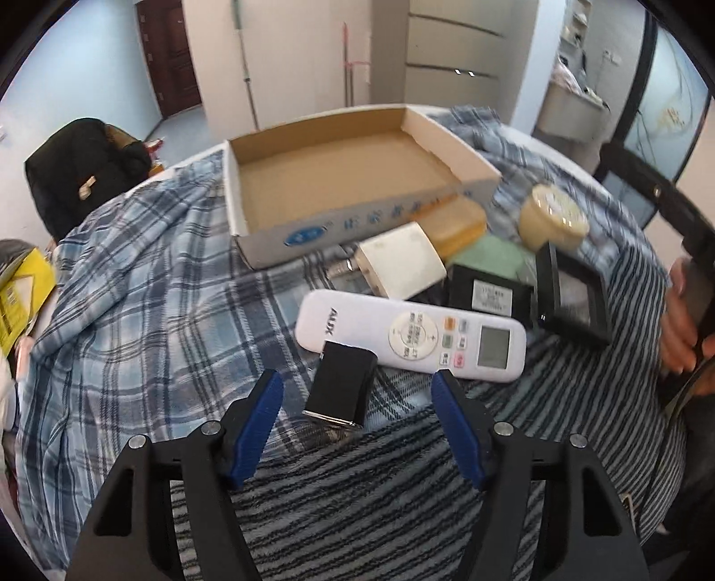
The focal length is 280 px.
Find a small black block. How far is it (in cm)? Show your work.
Position in the image: (342, 387)
Endpoints: (313, 378), (370, 392)
Span in the image = √((370 − 313)² + (392 − 378)²) = 59 px
Real span ≈ 2.9 cm
Distance = focal length × real span / span in the image = 280 × 2.9 / 59 = 13.8 cm
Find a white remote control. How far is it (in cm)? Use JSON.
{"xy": [411, 335], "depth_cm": 16.0}
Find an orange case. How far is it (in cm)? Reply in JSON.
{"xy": [456, 224], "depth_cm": 19.2}
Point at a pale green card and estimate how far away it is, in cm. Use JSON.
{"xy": [492, 257], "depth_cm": 20.3}
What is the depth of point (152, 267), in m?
0.21
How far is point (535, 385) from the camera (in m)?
0.13
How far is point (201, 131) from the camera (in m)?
2.10
